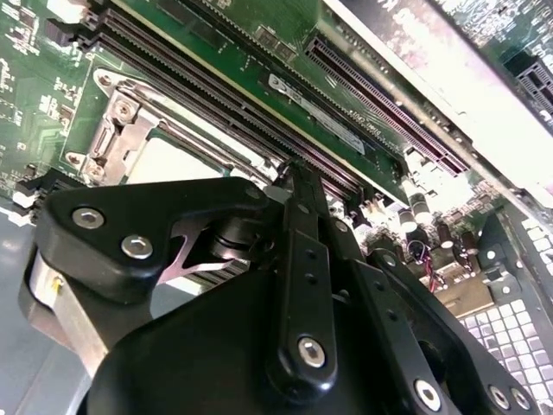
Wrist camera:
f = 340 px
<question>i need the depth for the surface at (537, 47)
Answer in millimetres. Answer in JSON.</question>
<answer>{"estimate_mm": 121}</answer>
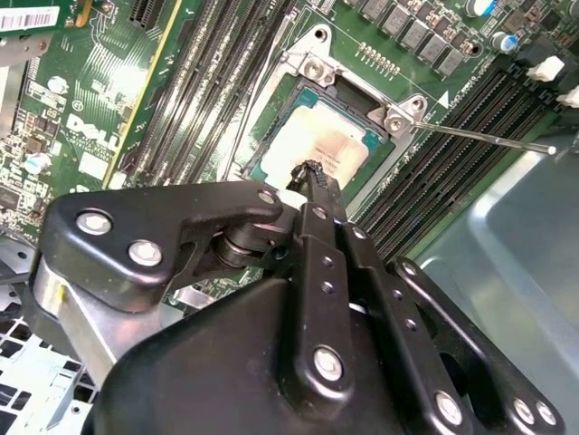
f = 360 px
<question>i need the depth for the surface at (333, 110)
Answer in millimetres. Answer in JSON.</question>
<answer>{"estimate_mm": 167}</answer>
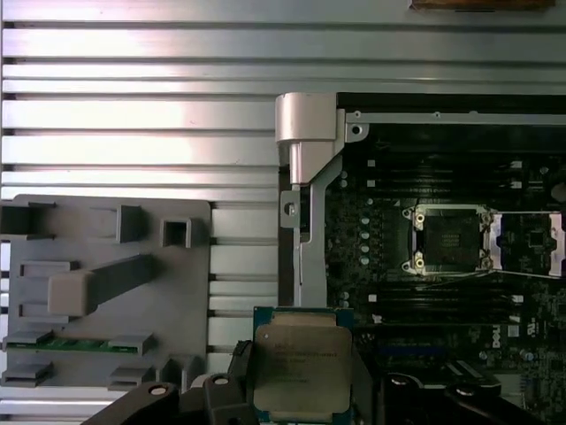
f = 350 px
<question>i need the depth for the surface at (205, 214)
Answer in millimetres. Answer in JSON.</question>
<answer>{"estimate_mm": 382}</answer>
